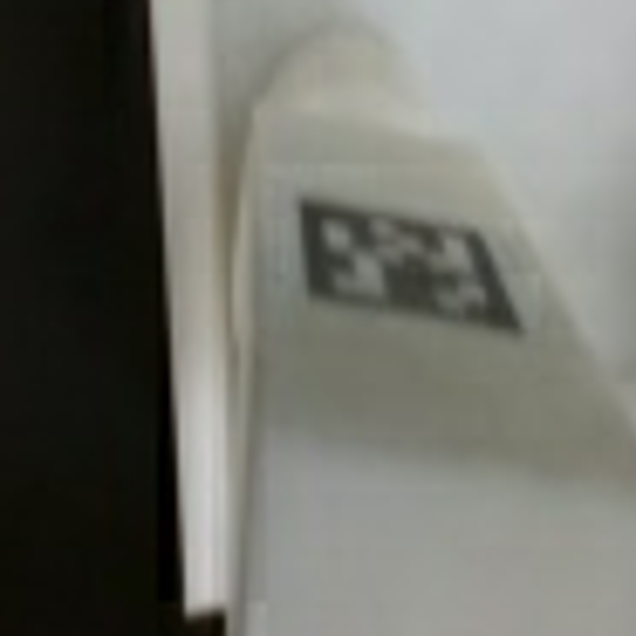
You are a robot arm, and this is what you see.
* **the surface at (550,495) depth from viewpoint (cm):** 8.2
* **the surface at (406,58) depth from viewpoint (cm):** 16.9
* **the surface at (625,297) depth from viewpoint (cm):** 17.7
